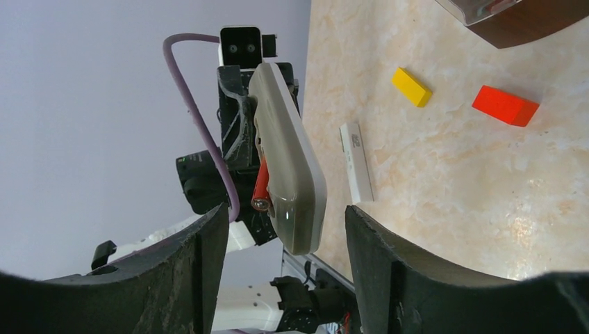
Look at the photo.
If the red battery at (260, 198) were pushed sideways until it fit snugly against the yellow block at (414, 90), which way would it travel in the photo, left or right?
right
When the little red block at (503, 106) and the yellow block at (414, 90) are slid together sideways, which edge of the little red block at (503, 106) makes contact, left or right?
left
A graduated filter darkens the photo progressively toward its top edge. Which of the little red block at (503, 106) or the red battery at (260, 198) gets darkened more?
the little red block
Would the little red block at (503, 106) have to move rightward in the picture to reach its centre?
no
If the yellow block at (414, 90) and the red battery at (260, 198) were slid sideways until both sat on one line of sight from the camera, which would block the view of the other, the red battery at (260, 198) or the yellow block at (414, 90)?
the red battery
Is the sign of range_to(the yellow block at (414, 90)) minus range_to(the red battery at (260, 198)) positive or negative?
positive
